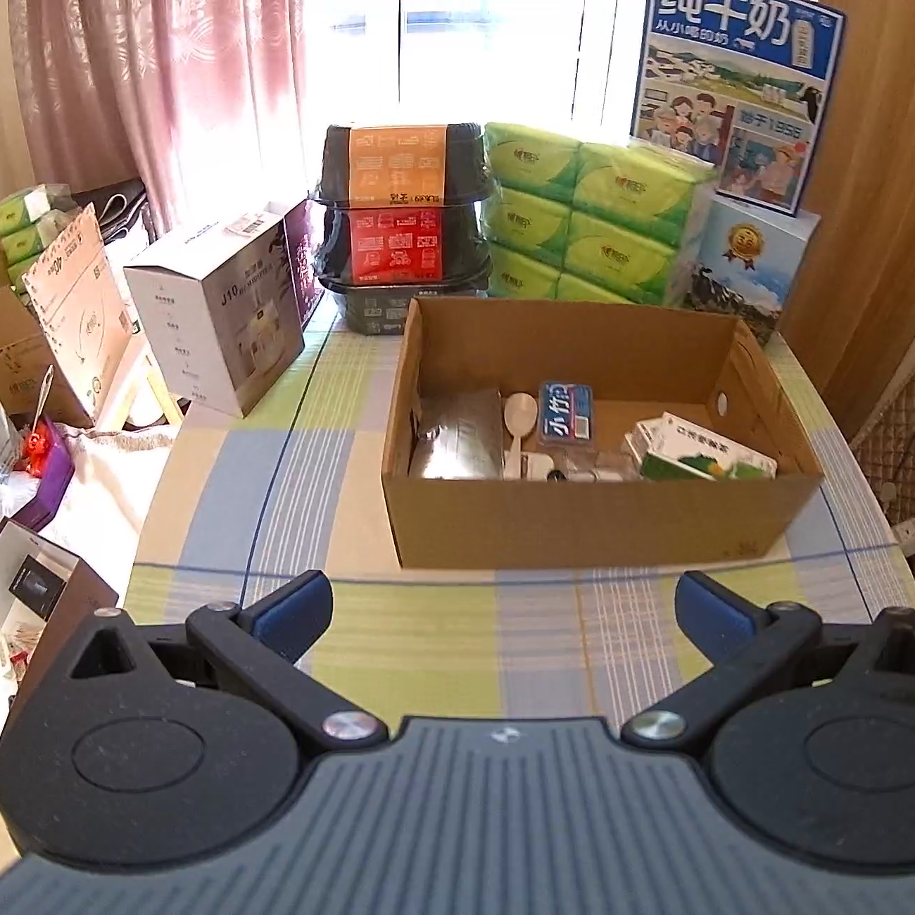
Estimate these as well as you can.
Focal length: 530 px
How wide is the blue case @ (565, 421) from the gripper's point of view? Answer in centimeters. Roughly 5.2 cm.
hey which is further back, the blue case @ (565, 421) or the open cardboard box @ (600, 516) The more distant is the blue case.
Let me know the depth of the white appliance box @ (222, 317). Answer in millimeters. 435 mm.
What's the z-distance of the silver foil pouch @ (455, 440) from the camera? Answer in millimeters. That's 457 mm.
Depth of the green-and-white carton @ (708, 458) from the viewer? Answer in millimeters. 419 mm, roughly.
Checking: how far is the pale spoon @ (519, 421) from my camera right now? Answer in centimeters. 52.0 cm, roughly.
